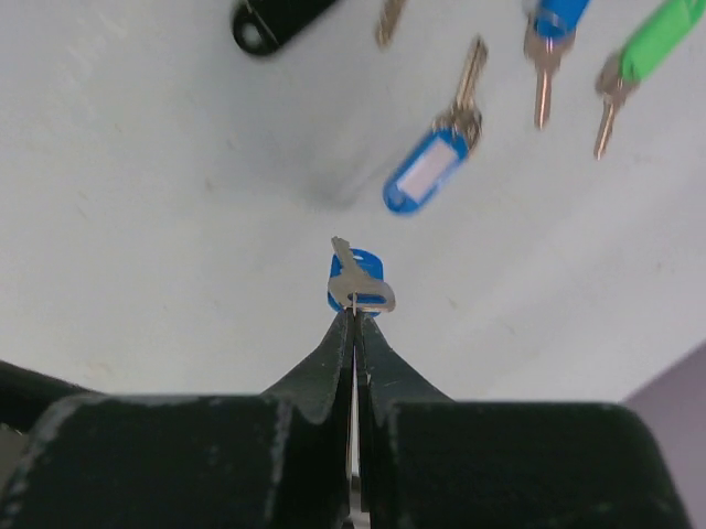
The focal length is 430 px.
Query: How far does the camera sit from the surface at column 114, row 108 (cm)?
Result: 16.1
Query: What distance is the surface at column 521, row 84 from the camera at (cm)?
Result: 20.2
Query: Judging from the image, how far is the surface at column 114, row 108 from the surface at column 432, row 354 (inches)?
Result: 9.2
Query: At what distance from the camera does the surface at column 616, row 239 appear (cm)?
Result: 28.6
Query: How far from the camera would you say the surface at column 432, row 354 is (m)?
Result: 0.300
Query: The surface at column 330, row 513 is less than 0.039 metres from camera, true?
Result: no
